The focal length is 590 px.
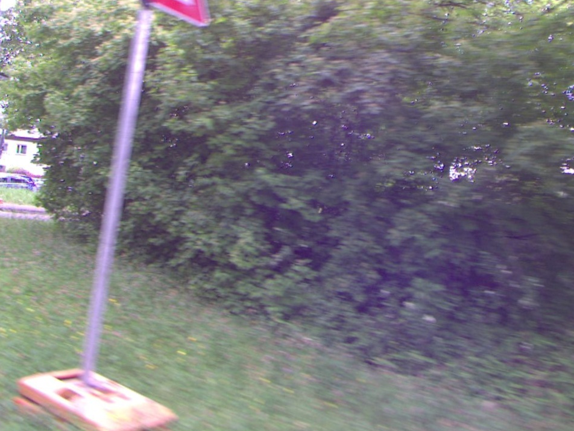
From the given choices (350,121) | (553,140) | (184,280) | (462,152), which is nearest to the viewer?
(553,140)

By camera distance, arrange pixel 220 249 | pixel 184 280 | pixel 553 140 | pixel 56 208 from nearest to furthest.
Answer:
pixel 553 140 < pixel 220 249 < pixel 184 280 < pixel 56 208

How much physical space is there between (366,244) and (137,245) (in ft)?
14.1

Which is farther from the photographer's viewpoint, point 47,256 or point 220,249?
point 47,256

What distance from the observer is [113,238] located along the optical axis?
9.42 metres

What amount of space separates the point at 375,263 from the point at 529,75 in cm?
213

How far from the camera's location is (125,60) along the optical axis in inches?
316

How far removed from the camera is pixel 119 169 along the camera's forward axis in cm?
808

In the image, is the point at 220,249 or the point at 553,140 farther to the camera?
the point at 220,249

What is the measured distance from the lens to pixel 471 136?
5.04 meters

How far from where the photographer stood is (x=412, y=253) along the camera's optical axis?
5.33m

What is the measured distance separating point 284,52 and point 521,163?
3090 mm

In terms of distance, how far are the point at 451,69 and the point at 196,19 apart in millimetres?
2739

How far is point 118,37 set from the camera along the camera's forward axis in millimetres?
8022

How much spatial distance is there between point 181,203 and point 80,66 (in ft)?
8.87

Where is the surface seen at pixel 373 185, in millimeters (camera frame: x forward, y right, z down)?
(5577, 827, -275)

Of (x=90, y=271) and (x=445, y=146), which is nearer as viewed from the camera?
(x=445, y=146)

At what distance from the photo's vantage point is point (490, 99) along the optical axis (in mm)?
5797

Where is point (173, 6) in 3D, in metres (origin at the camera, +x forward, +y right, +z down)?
(3.43, -0.63, -1.13)

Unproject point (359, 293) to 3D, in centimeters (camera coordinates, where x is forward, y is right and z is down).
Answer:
(557, 69, 71)

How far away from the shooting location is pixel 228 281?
6703mm

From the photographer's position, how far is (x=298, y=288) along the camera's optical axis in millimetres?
5741

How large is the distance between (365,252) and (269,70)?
2212mm
